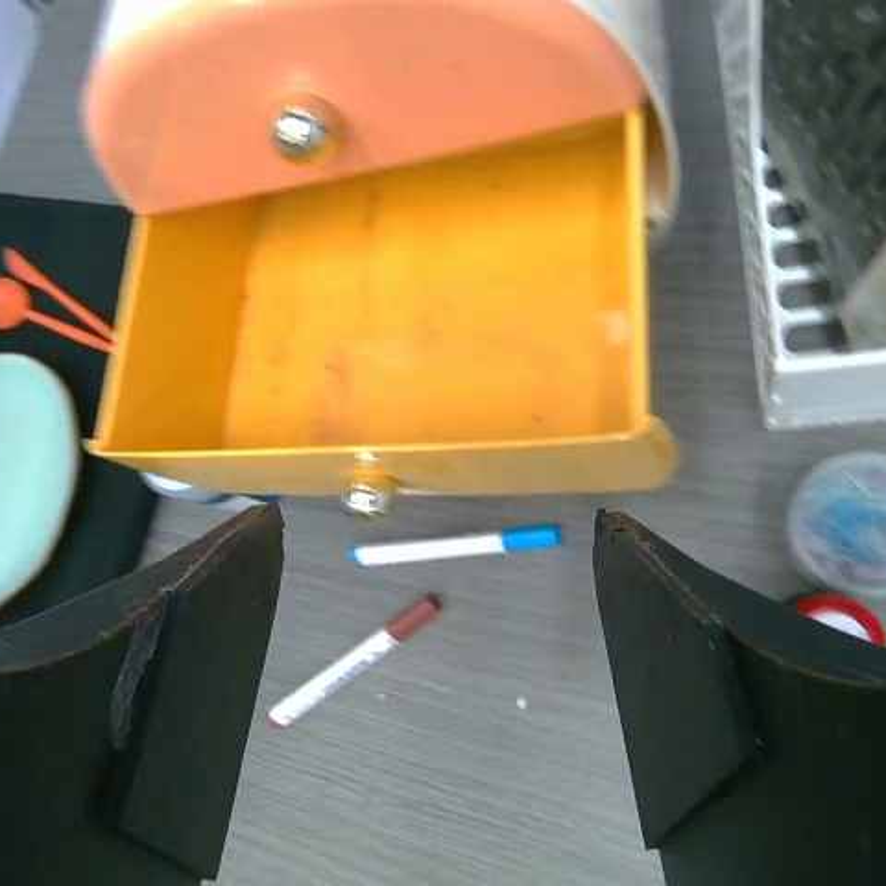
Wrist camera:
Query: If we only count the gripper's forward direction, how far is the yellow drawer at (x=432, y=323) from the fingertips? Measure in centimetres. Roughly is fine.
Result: 17 centimetres along the approach axis.
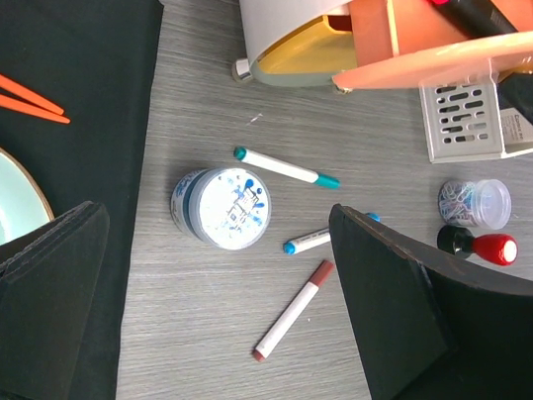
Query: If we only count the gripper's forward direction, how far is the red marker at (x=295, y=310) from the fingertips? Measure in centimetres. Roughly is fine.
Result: 5 centimetres along the approach axis.
